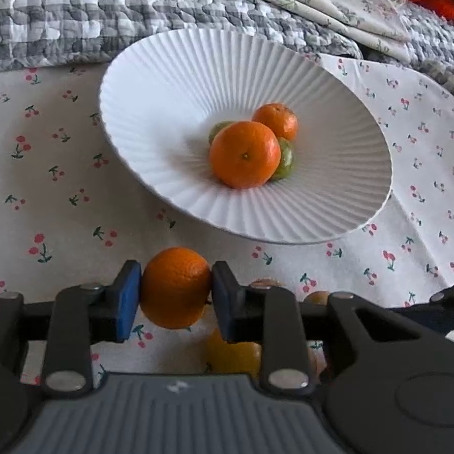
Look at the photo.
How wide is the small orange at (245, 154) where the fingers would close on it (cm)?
4.3 centimeters
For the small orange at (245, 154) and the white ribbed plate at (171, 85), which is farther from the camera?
The white ribbed plate
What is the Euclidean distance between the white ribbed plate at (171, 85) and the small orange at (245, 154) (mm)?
99 millimeters
